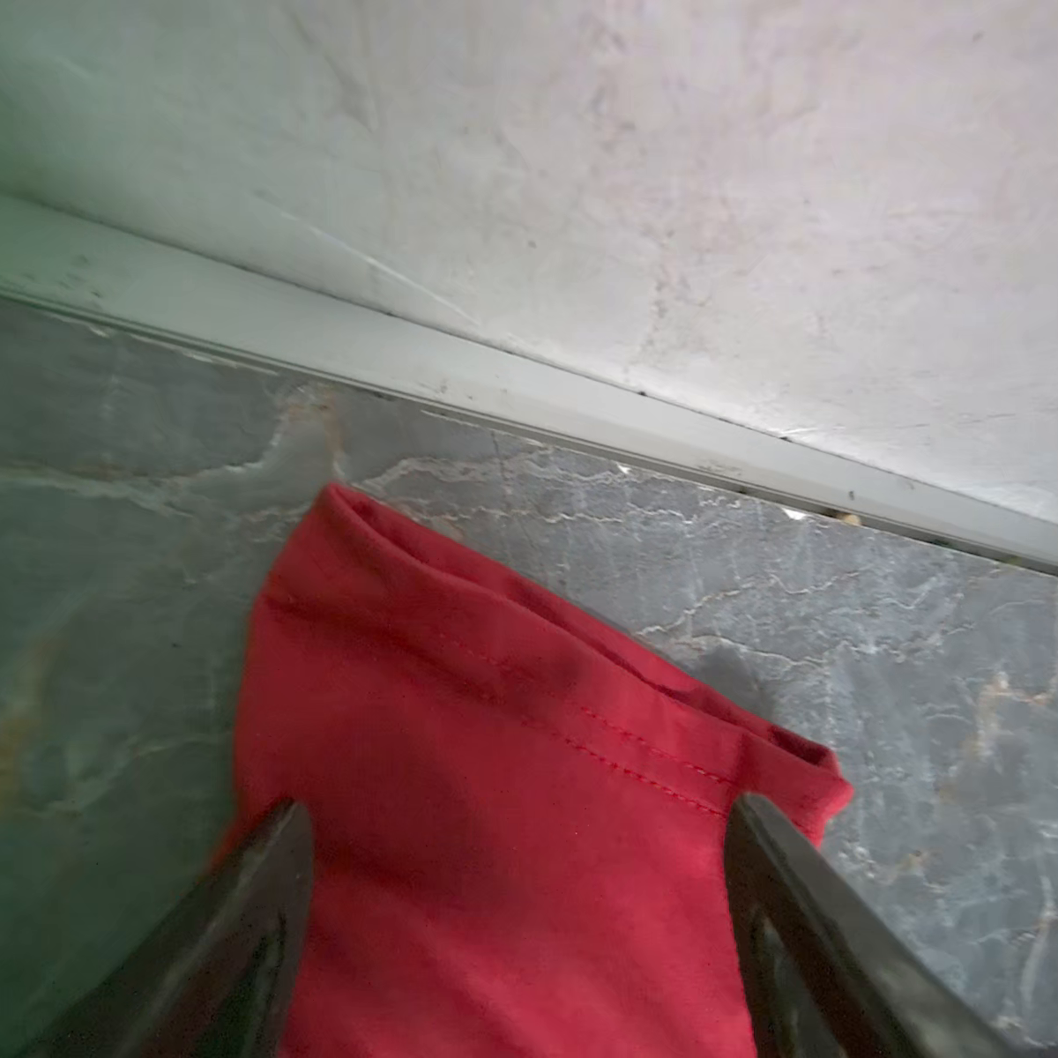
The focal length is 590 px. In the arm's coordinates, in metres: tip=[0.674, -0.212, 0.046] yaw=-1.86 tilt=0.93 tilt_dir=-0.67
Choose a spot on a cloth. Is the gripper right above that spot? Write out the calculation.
Cloth: at (517, 773)
Going straight down, the gripper lands at: (481, 837)
Offset right in the picture ≈ 0.007 m
Offset up in the picture ≈ 0.009 m
Picture right, in the arm's axes = (cos(yaw), sin(yaw)) = (cos(-1.86), sin(-1.86)) = (-0.285, -0.958)
Picture up, in the arm's axes = (-sin(yaw), cos(yaw)) = (0.958, -0.285)
Move = offset right × picture right + offset up × picture up = 0.007 × (-0.285, -0.958) + 0.009 × (0.958, -0.285) = (0.007, -0.009) m
Goal = tip + move = (0.674, -0.212) + (0.007, -0.009) = (0.681, -0.221) m
Distance to move = √(0.007² + (-0.009)²) = 0.011 m
Lined up (within 0.02 m)? 0.011 < 0.02, so yes
